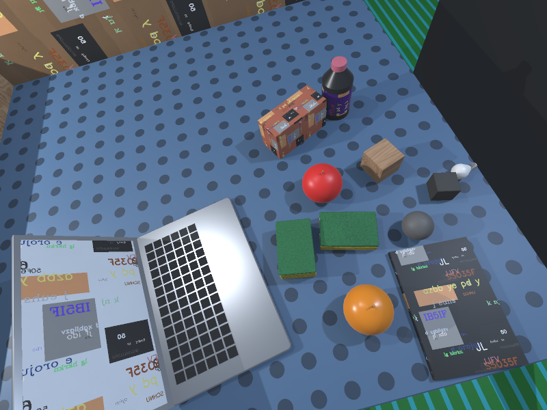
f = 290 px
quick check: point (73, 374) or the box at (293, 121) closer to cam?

Point (73, 374).

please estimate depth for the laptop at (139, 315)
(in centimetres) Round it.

51 centimetres.

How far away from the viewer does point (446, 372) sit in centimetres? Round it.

43 centimetres.

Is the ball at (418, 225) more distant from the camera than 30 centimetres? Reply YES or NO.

YES.

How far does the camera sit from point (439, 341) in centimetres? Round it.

45 centimetres.

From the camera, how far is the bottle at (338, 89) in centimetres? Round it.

59 centimetres.

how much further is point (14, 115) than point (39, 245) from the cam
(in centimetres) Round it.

37 centimetres.

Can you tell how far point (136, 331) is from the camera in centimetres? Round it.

49 centimetres.

